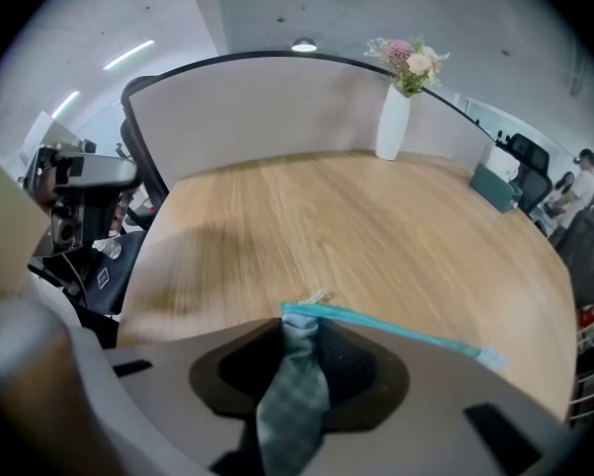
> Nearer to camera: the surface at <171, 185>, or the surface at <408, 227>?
surface at <408, 227>
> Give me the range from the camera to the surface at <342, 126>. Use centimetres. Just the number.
35.2
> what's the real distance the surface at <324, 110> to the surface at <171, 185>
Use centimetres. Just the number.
42.8
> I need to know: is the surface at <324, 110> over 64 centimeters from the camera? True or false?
False.
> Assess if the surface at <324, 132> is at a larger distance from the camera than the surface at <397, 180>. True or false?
True.
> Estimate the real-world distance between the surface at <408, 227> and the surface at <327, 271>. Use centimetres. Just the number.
13.7
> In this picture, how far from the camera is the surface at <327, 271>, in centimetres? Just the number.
14.2
